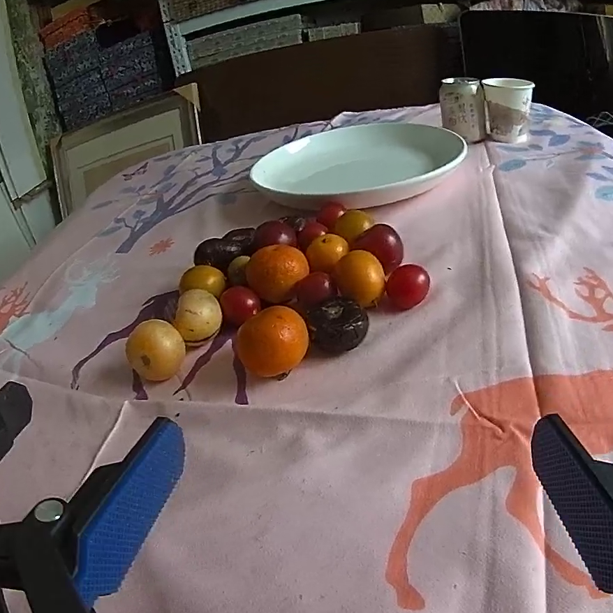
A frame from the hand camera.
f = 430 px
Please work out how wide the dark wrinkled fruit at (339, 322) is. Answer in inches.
1.5 inches.
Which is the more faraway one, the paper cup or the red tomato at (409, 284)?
The paper cup.
